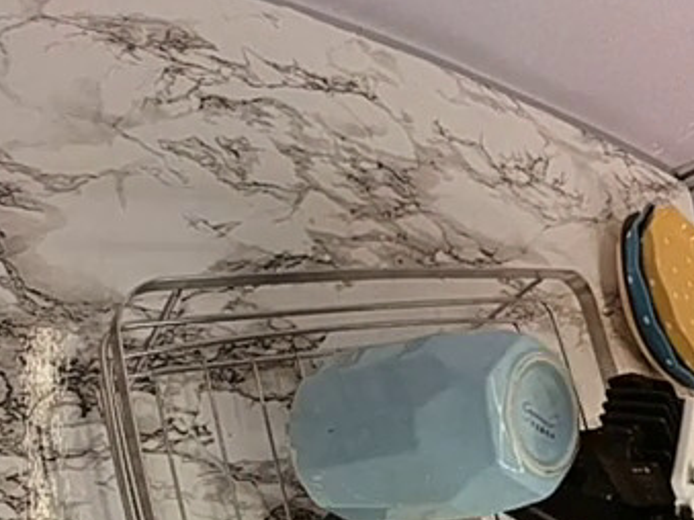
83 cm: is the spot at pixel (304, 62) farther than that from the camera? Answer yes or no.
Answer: No
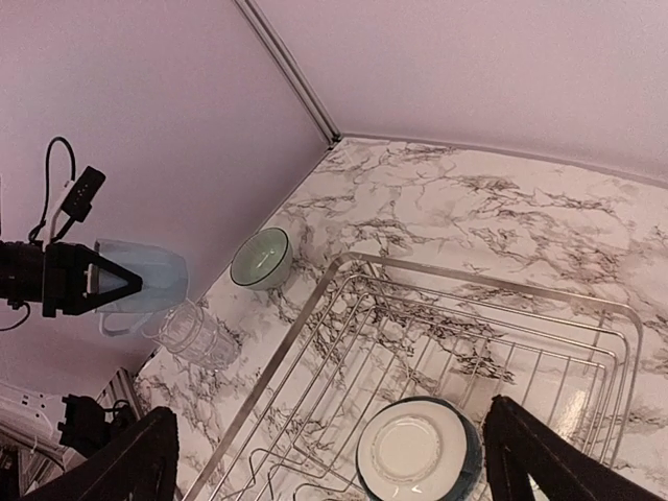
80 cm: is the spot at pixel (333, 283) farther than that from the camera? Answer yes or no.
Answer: No
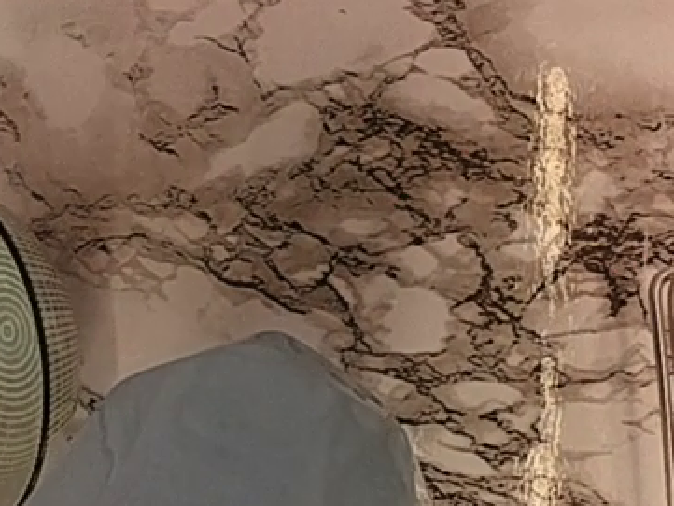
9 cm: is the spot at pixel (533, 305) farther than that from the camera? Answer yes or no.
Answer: Yes
